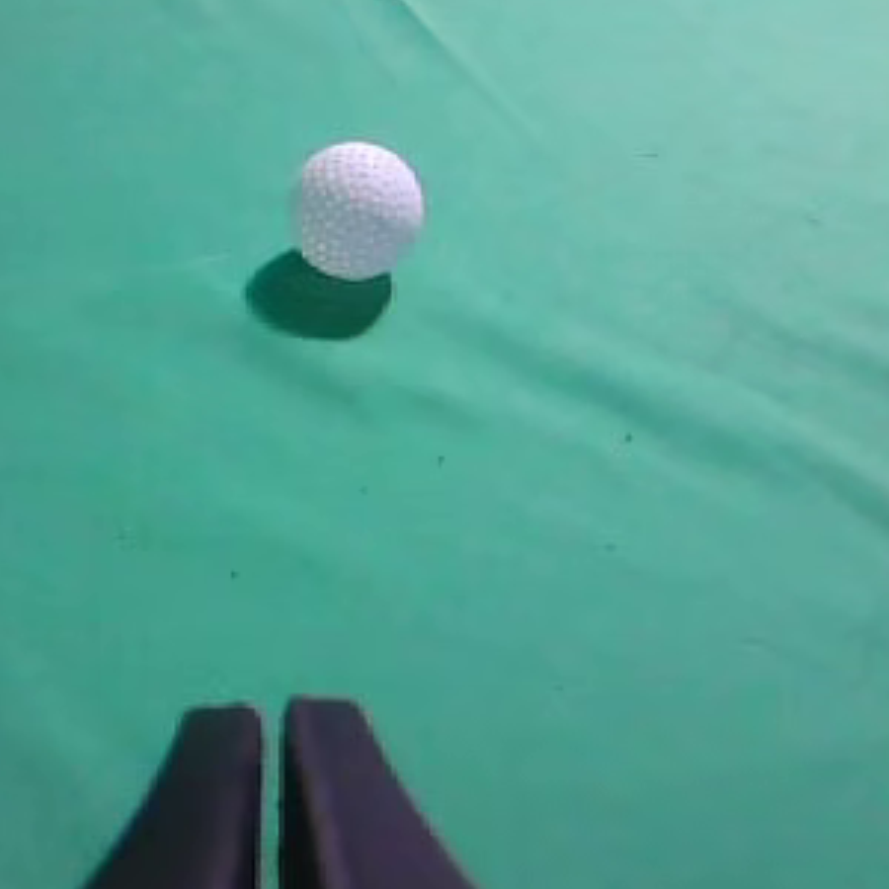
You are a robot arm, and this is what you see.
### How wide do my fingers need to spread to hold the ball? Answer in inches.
1.4

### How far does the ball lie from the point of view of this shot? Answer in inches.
16.2

